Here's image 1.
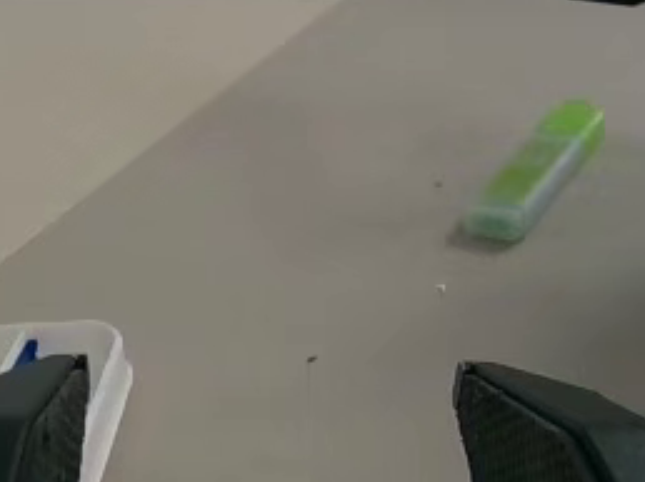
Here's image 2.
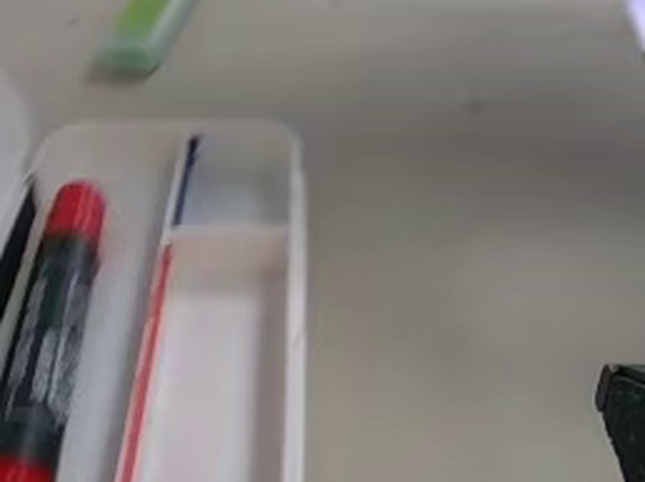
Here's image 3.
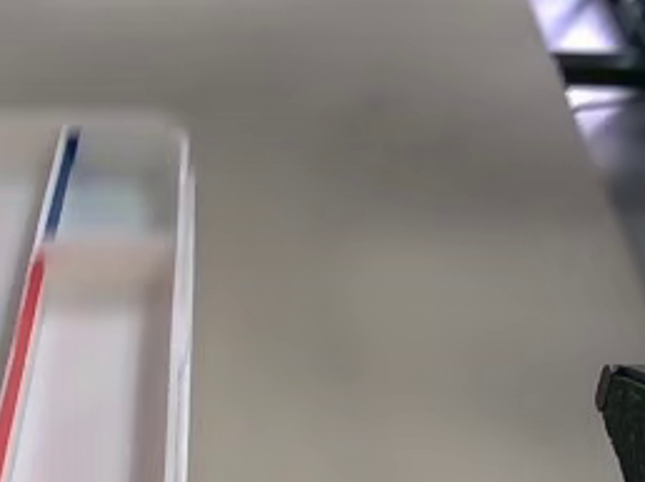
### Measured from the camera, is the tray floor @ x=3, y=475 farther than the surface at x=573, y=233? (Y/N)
N.

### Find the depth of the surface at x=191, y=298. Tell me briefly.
Maybe 26.1 cm.

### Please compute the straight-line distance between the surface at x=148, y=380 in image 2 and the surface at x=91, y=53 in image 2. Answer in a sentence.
The distance is about 18.4 cm.

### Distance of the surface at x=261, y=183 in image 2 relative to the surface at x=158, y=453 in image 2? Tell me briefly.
Roughly 11.1 cm.

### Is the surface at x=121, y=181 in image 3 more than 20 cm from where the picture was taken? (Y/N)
Y.

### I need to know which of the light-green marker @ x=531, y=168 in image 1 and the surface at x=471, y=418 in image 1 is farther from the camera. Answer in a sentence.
The light-green marker @ x=531, y=168 in image 1, it's more distant.

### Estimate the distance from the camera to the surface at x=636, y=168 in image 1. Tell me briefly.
Close to 44.2 cm.

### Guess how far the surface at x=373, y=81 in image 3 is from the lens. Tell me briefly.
36.3 cm.

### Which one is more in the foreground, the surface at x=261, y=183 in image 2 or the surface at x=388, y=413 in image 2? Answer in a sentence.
The closer one is the surface at x=388, y=413 in image 2.

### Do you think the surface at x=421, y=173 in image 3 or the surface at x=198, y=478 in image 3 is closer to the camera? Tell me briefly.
Looks like the surface at x=198, y=478 in image 3.

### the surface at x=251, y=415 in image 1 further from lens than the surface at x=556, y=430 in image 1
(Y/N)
Y.

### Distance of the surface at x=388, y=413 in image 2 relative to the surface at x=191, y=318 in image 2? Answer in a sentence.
I'd say 6.1 cm.

